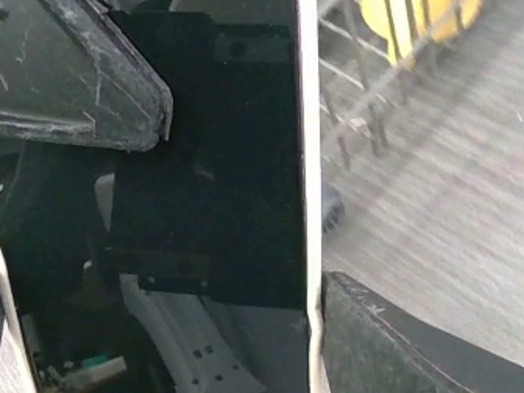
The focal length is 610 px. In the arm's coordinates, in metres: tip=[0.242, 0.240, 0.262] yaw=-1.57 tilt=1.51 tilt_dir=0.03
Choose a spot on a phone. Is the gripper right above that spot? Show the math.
Phone: pixel (161, 270)
Spot straight below the gripper: (160, 285)
Error right in the picture ≈ 0.007 m
Error up in the picture ≈ -0.005 m (measured parallel to the ground, though from here the point appears above the landing spot)
Picture right, in the arm's axes = (cos(yaw), sin(yaw)) = (cos(-1.57), sin(-1.57)) = (0.001, -1.000)
Picture up, in the arm's axes = (-sin(yaw), cos(yaw)) = (1.000, 0.001)
Move = error right * picture right + error up * picture up = 0.007 * (0.001, -1.000) + (-0.005) * (1.000, 0.001) = (-0.005, -0.007) m
Goal = tip + move = (0.242, 0.240) + (-0.005, -0.007) = (0.237, 0.233) m
Distance to move = sqrt((-0.005)^2 + (-0.007)^2) = 0.009 m
Lined up (within 0.02 m)? 0.009 < 0.02, so yes
